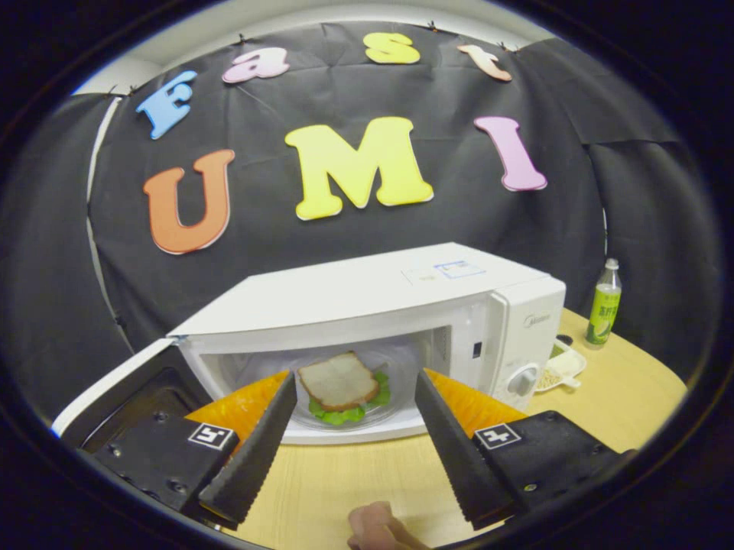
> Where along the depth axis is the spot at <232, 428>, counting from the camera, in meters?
0.071 m
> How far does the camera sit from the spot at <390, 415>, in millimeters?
300 mm
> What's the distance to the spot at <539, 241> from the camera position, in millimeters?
615 mm
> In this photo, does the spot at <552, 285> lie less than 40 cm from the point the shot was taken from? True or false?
True
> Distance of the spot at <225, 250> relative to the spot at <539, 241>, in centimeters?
89.6 cm
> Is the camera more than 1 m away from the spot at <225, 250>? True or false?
False
